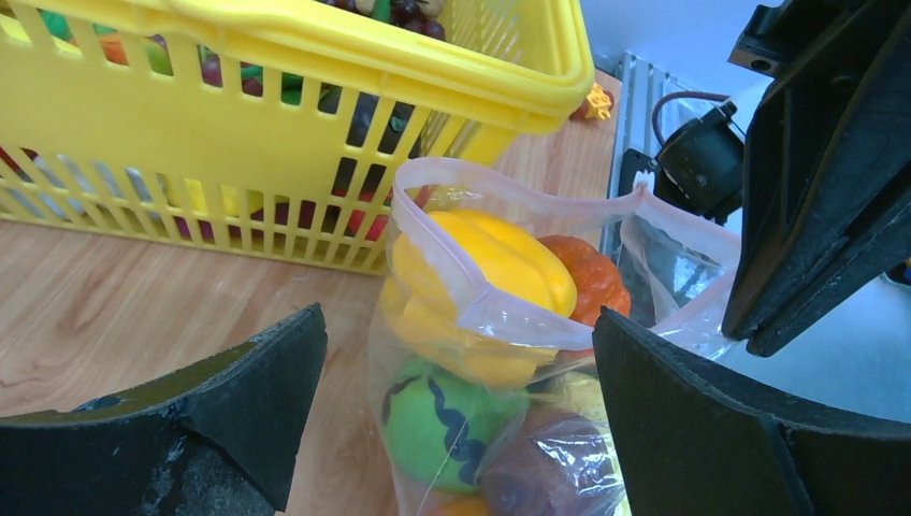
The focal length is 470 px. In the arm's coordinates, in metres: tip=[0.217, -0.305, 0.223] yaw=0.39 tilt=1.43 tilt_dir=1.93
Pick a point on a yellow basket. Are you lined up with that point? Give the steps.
Yellow basket: pixel (185, 161)
Going straight down, the gripper lands at: (375, 436)
Gap right in the picture ≈ -0.125 m
Gap up in the picture ≈ 0.102 m
Picture right, in the arm's axes = (cos(yaw), sin(yaw)) = (cos(0.39), sin(0.39)) = (0.925, 0.380)
Picture up, in the arm's axes = (-sin(yaw), cos(yaw)) = (-0.380, 0.925)
Move = gap right × picture right + gap up × picture up = -0.125 × (0.925, 0.380) + 0.102 × (-0.380, 0.925) = (-0.154, 0.047) m
Goal = tip + move = (0.217, -0.305) + (-0.154, 0.047) = (0.063, -0.258) m
Length of the move = √((-0.154)² + 0.047²) = 0.161 m
Lined up (within 0.02 m)? 0.161 ≥ 0.02, so no
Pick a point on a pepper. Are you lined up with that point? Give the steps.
Pepper: pixel (523, 269)
Going straight down, the gripper lands at: (375, 436)
Gap right in the picture ≈ 0.039 m
Gap up in the picture ≈ 0.041 m
Picture right, in the arm's axes = (cos(yaw), sin(yaw)) = (cos(0.39), sin(0.39)) = (0.925, 0.380)
Picture up, in the arm's axes = (-sin(yaw), cos(yaw)) = (-0.380, 0.925)
Move = gap right × picture right + gap up × picture up = 0.039 × (0.925, 0.380) + 0.041 × (-0.380, 0.925) = (0.020, 0.053) m
Goal = tip + move = (0.217, -0.305) + (0.020, 0.053) = (0.237, -0.252) m
Length of the move = √(0.020² + 0.053²) = 0.057 m
Lined up (within 0.02 m)? 0.057 ≥ 0.02, so no
